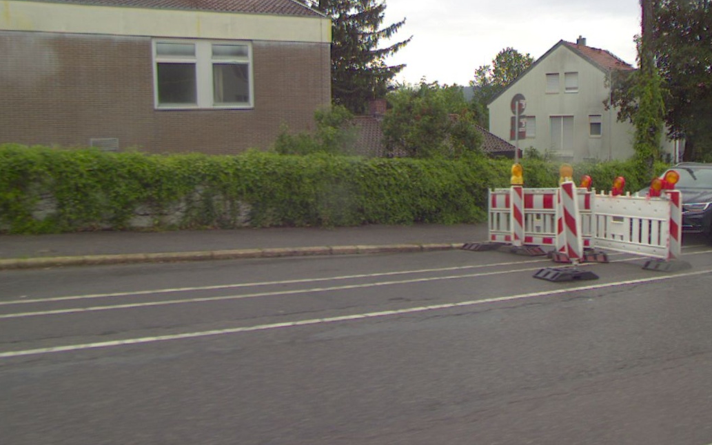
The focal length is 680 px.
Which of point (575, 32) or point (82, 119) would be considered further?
point (575, 32)

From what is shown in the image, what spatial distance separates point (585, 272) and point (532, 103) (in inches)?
1498

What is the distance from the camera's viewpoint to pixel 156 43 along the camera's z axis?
20.7 m

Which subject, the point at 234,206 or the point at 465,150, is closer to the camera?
the point at 234,206

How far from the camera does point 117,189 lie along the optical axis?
38.0 feet

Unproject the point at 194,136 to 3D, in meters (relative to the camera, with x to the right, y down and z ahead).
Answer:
(-5.15, -2.65, 21.60)

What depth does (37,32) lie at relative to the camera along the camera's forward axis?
1899 centimetres

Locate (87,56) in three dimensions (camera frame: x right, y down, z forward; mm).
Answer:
(-7879, -4706, 19732)

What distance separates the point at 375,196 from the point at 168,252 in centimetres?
557

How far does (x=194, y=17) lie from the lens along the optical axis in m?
21.0

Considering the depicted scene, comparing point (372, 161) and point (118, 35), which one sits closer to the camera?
point (372, 161)

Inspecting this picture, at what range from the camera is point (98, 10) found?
19.7 meters

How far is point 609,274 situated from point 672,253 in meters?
1.88

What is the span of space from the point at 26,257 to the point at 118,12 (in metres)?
13.1

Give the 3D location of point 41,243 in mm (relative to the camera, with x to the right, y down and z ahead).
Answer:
(-4463, 282, 9715)

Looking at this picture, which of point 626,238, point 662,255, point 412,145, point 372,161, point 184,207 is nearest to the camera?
point 662,255

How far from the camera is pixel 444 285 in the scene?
834 centimetres

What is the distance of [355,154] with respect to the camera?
14.3 metres

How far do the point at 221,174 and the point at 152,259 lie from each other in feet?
10.7

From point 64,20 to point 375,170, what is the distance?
1107 cm

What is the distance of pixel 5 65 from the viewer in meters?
18.7

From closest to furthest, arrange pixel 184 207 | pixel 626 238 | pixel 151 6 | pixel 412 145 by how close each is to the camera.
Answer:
pixel 626 238 → pixel 184 207 → pixel 412 145 → pixel 151 6

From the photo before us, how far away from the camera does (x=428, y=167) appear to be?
15113mm
